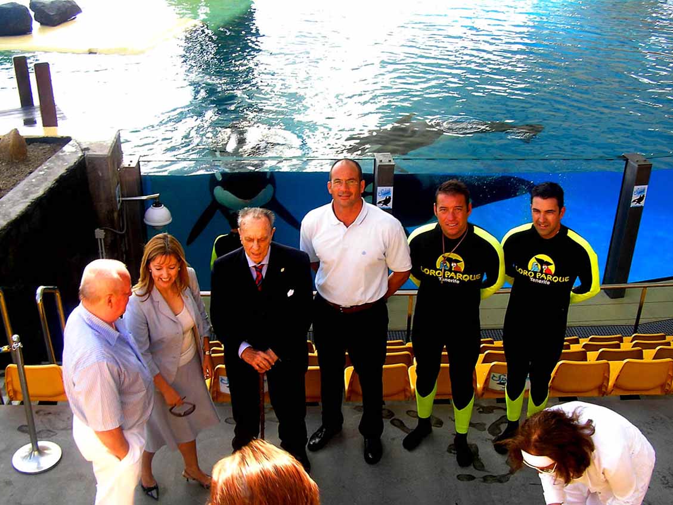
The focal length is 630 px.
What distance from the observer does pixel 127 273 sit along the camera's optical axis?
8.47 feet

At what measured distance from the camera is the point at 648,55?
22791 millimetres

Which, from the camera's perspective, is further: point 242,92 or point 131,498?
point 242,92

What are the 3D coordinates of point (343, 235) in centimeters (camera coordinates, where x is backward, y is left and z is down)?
(-346, -4, -9)

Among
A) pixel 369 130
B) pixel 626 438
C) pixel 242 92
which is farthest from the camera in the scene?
pixel 242 92

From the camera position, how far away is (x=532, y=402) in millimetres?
3822

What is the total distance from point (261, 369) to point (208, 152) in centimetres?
1157

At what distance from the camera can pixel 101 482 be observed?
264cm

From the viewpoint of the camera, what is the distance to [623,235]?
7926 millimetres

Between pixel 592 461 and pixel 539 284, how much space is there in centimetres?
139

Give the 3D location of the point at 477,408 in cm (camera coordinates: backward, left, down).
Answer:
(-407, -91, 100)

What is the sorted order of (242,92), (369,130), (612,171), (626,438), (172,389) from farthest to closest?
(242,92), (369,130), (612,171), (172,389), (626,438)

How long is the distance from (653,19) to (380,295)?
3037 centimetres

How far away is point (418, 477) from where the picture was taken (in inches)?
136

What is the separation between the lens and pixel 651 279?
894 cm

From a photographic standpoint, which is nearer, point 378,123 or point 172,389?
point 172,389

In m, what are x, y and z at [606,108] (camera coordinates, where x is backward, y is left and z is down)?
(-17.71, -7.58, -4.03)

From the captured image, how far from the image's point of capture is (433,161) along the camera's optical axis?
29.1ft

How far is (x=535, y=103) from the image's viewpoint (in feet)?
60.2

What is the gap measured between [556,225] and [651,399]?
1541 millimetres

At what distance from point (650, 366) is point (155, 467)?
3.14 metres

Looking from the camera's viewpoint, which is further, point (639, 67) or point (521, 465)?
point (639, 67)

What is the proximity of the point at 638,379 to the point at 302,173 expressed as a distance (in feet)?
18.2
